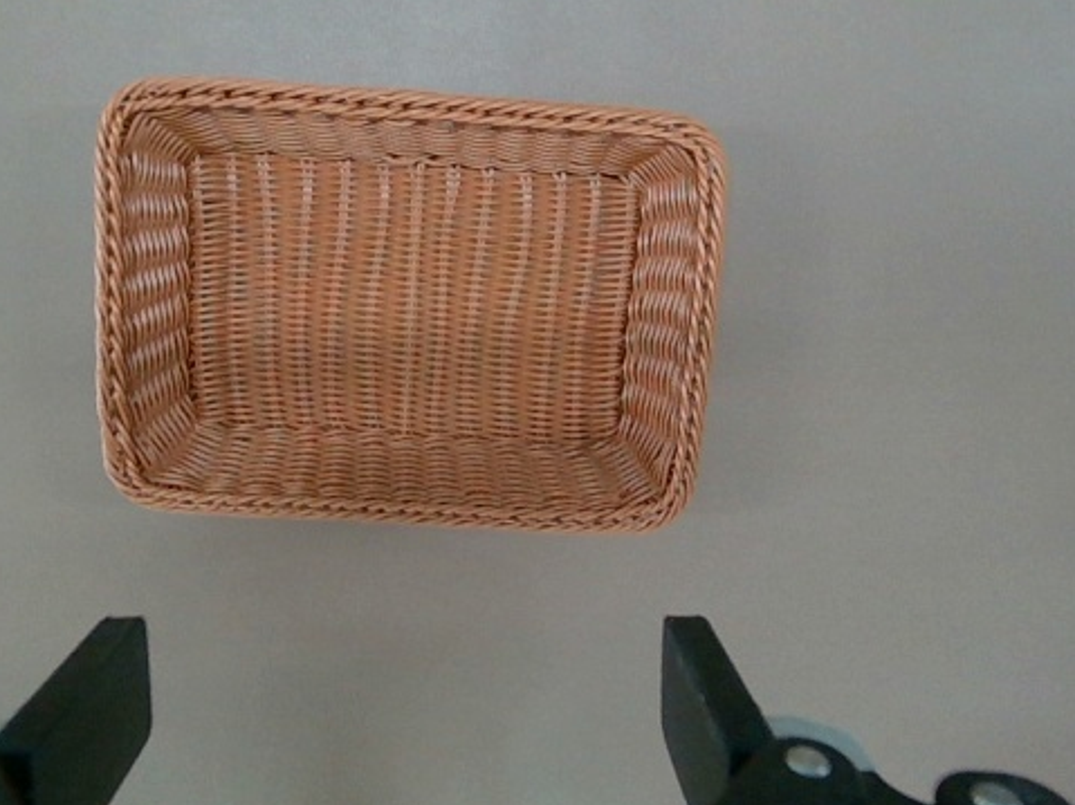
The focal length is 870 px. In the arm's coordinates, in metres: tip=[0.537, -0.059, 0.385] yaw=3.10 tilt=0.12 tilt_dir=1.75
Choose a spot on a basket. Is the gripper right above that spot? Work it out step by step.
Basket: pixel (402, 308)
Spot straight below the gripper: (429, 283)
Gap right in the picture ≈ -0.017 m
Gap up in the picture ≈ -0.015 m
Picture right, in the arm's axes = (cos(yaw), sin(yaw)) = (cos(3.10), sin(3.10)) = (-0.999, 0.042)
Picture up, in the arm's axes = (-sin(yaw), cos(yaw)) = (-0.042, -0.999)
Move = gap right * picture right + gap up * picture up = -0.017 * (-0.999, 0.042) + (-0.015) * (-0.042, -0.999) = (0.018, 0.014) m
New position = tip + move = (0.537, -0.059) + (0.018, 0.014) = (0.555, -0.045) m
Length of the move = sqrt(0.018^2 + 0.014^2) = 0.023 m
Lined up (within 0.02 m)? 0.023 >= 0.02, so no
